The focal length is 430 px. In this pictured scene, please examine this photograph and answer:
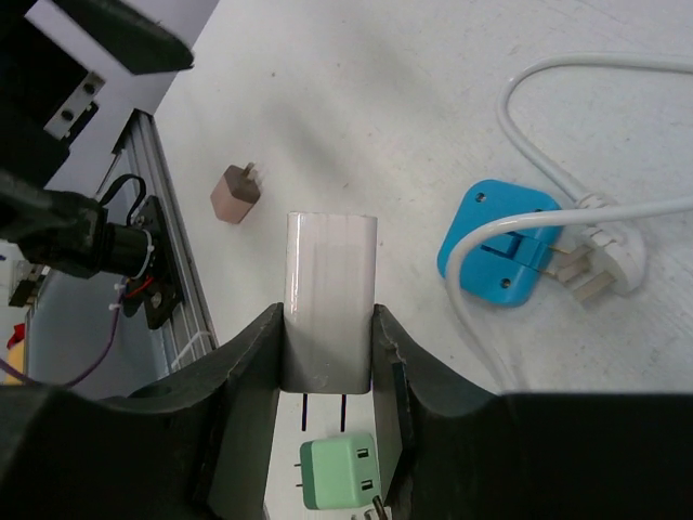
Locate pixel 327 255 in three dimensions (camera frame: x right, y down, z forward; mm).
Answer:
(-6, -3, 130)

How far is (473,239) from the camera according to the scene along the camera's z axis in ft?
0.63

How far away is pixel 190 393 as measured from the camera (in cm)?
7.3

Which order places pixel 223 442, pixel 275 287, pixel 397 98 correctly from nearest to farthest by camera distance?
pixel 223 442 < pixel 397 98 < pixel 275 287

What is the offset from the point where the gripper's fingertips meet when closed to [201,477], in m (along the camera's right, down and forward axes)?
(-0.016, 0.016, -0.084)

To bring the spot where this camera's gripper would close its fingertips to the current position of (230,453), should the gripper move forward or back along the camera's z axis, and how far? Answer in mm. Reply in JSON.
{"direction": "back", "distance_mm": 70}

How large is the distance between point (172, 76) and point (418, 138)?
1.911 feet

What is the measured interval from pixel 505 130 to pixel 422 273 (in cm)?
10.2

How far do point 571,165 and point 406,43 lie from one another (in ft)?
0.58

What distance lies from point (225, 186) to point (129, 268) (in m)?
0.19

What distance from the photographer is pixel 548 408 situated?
0.110ft

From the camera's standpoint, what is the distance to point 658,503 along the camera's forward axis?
2.9 cm

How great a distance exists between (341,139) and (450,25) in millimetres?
119

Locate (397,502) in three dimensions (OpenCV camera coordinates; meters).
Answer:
(0.010, 0.045, 0.081)

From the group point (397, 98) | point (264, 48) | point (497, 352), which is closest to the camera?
point (497, 352)

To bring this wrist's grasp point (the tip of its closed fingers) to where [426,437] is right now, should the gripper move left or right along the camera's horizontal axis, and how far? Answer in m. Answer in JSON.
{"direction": "right", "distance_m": 0.016}

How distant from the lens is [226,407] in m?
0.08

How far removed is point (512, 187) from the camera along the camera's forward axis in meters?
0.23

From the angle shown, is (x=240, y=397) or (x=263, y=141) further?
(x=263, y=141)

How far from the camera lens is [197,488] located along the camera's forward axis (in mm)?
66

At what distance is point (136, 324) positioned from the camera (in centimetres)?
55.8

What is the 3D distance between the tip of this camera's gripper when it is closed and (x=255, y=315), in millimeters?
255

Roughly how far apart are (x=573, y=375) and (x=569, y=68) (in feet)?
0.57

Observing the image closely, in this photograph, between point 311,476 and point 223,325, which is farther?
point 223,325

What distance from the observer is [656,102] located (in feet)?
0.69

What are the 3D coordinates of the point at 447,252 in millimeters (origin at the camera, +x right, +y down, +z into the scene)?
(60, -8, 252)

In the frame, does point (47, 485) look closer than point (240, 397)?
Yes
